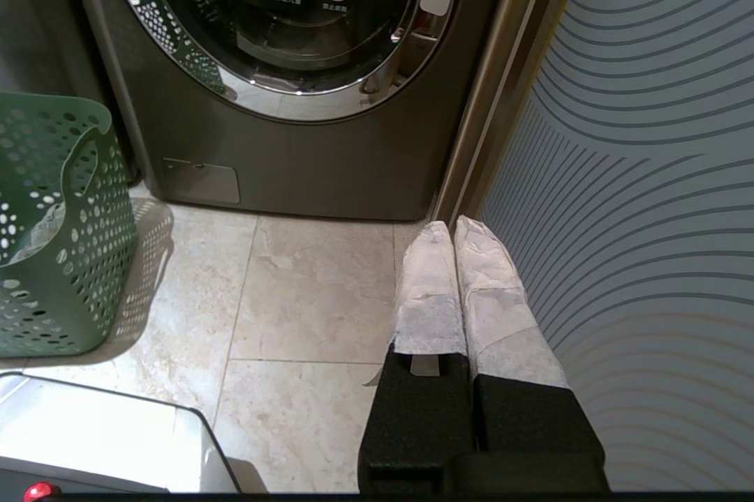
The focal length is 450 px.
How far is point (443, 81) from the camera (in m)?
0.88
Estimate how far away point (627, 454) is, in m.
0.32
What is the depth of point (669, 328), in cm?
27.7
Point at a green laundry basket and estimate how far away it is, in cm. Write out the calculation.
Position in the image: (45, 164)
Edge pixels: (51, 96), (51, 355)
Size in pixels = 355 − 96 = 259 px
Physical size ≈ 46.0 cm
Distance from the camera = focal length × physical size / size in pixels = 450 × 46.0 / 259 = 79.9 cm
